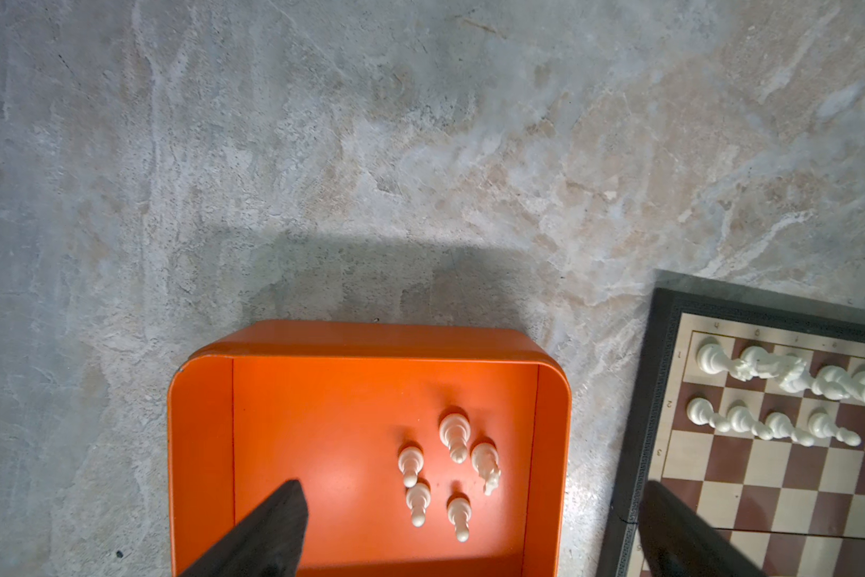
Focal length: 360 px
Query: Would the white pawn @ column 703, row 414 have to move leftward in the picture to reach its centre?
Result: yes
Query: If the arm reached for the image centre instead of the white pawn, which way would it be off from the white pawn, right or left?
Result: left
